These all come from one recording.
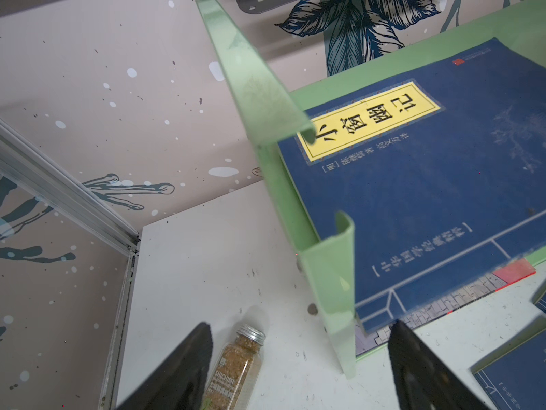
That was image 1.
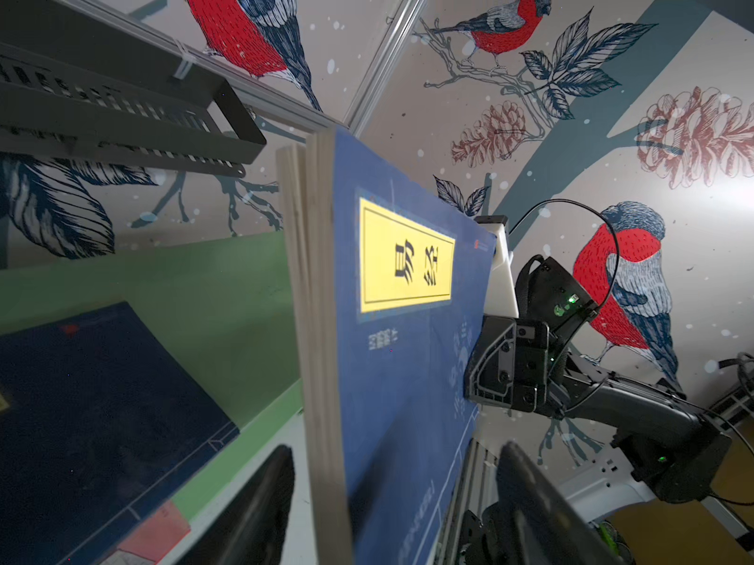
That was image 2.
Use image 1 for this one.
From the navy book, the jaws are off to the left as seen in the photo.
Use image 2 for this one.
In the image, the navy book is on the left.
